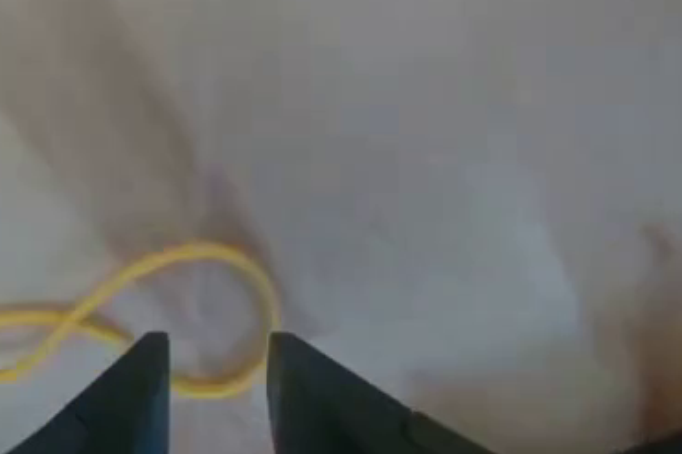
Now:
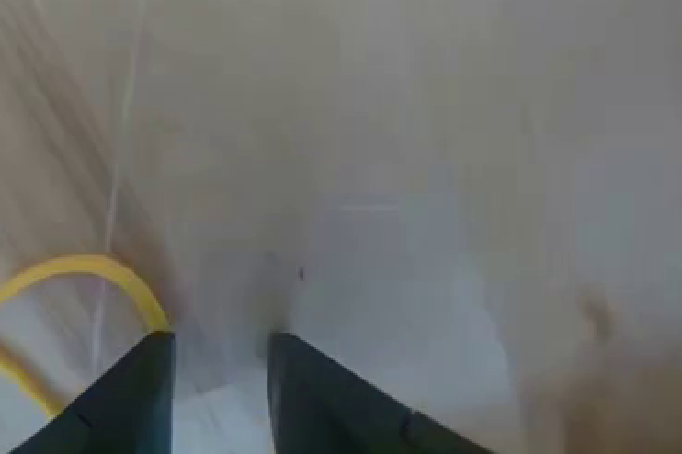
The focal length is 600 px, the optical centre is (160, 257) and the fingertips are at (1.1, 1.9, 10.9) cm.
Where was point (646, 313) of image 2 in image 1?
out of view
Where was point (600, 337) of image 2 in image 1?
[660, 257]
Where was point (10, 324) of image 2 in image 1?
[122, 308]
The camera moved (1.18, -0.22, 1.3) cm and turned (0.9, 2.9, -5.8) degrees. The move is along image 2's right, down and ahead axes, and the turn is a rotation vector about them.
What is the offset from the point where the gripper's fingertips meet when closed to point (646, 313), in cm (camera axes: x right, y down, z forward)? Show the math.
Match in image 1: out of view, so can't triangulate
Depth by eye ≈ 10.3 cm
Right of the camera ≈ 8.5 cm
Down from the camera ≈ 1.0 cm
Offset = (right, down, depth) − fingertips = (8.5, 1.0, 10.3) − (1.1, 1.9, 10.9) = (7.4, -0.9, -0.6) cm
Between the fingers? no
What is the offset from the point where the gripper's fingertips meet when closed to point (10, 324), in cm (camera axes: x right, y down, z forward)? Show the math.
Match in image 1: (122, 308)
Lens distortion: small
Corrected for the turn = (122, 308) rotated by (-0.9, -2.9, 5.8) degrees = (86, 312)
Shift in x = 86 − 10 = 76 px
Pixels from centre = 86 − 160 = -74 px
Depth = (focal length × move right − pixels from centre × move ahead) ÷ shift = (600 × 1.18 − (-74) × 1.3) ÷ 76 = (708 − (-96.2)) ÷ 76 = 804.2 ÷ 76 = 10.6 cm
Right of the camera = (x − centre x) × depth ÷ focal length = (10 − 160) × 10.6 ÷ 600 = -2.6 cm
Down from the camera = (y − centre y) × depth ÷ focal length = (324 − 257) × 10.6 ÷ 600 = 1.2 cm
Offset = (right, down, depth) − fingertips = (-2.6, 1.2, 10.6) − (1.1, 1.9, 10.9) = (-3.7, -0.7, -0.3) cm
Between the fingers? maybe
